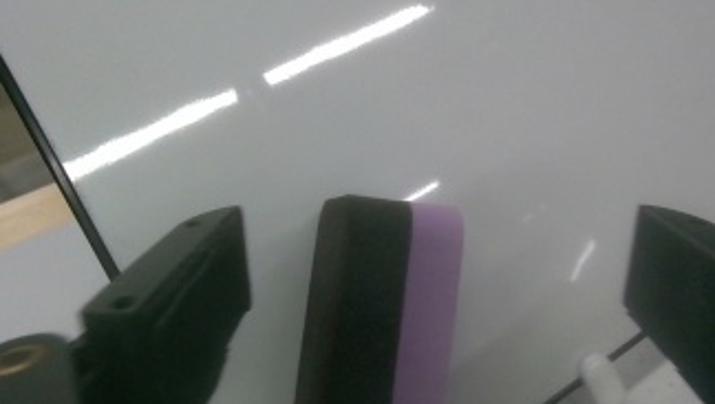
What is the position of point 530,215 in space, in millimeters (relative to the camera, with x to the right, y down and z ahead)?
(62, 5, 166)

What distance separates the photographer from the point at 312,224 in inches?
5.86

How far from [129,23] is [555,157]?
0.472ft

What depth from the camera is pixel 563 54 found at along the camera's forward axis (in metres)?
0.172

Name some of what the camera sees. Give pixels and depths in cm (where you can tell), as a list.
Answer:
- whiteboard (588, 69): 17.4 cm
- eraser (380, 334)

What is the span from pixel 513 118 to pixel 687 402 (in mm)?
135

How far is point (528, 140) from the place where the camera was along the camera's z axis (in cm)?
16.7

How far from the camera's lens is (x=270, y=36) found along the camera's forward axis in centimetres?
14.8

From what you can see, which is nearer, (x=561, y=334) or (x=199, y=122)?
(x=199, y=122)

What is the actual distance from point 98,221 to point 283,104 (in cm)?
6.2

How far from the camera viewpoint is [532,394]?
0.164 m

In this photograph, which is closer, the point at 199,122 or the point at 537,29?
the point at 199,122

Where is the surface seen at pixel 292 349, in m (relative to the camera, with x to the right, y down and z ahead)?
(-0.019, 0.045, 0.146)

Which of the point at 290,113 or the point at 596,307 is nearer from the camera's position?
the point at 290,113

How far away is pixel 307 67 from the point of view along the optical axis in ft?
0.493

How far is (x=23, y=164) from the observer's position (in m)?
1.652

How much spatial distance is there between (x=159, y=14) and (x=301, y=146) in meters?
0.055

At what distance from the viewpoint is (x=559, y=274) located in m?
0.167
